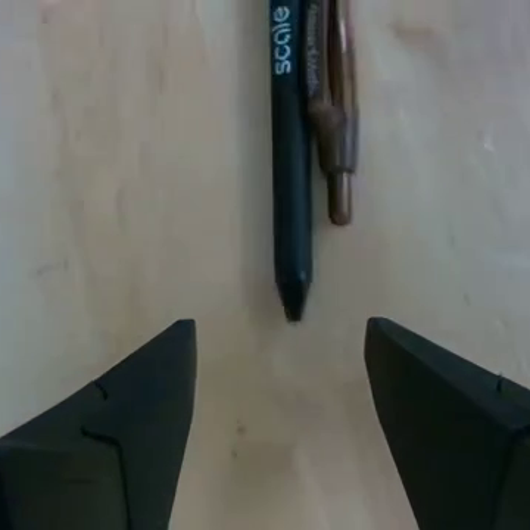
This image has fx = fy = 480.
For the fingertips to be even with the brown pen located at 329,31, the arm must advance 0.044 metres.
Lining up the fingers on the brown pen located at 329,31 means moving them 0.011 metres right and 0.069 metres up.
